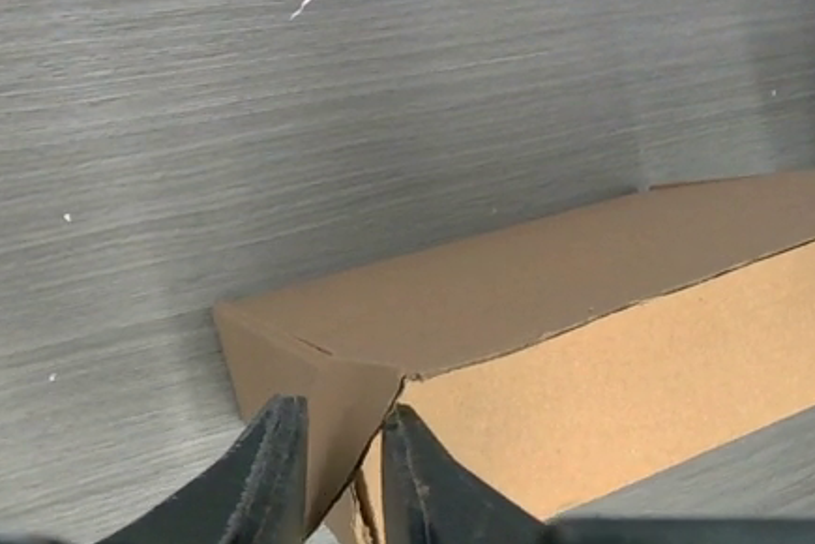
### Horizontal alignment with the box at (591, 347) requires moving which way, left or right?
right

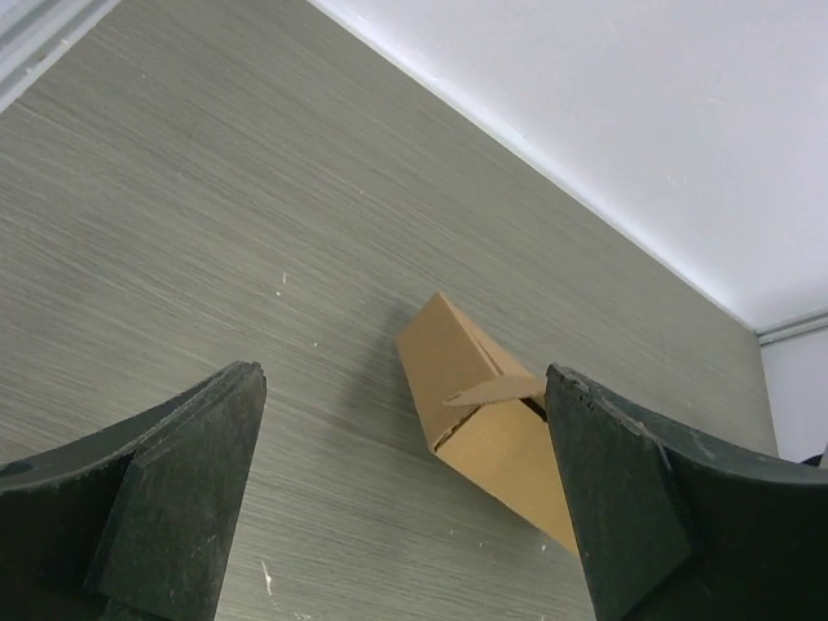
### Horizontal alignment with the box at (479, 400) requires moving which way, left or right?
right

